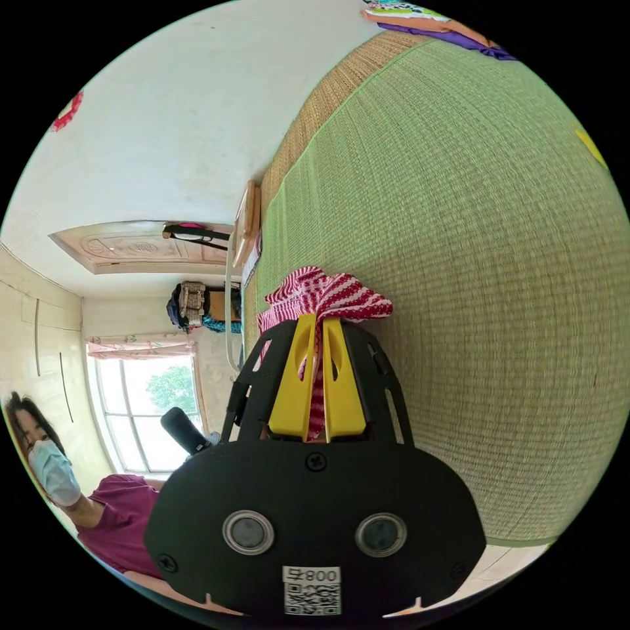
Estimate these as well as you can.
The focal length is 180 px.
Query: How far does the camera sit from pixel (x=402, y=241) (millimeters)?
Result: About 176 mm.
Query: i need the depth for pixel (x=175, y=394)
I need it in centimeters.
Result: Maybe 221.0 cm.
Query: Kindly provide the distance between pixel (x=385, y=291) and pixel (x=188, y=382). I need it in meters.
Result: Around 3.117 m, point to point.
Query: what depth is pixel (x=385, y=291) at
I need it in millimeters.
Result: The camera is 199 mm from pixel (x=385, y=291).
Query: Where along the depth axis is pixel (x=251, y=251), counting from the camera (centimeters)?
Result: Maybe 70.2 cm.
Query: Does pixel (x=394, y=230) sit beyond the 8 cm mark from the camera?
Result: Yes
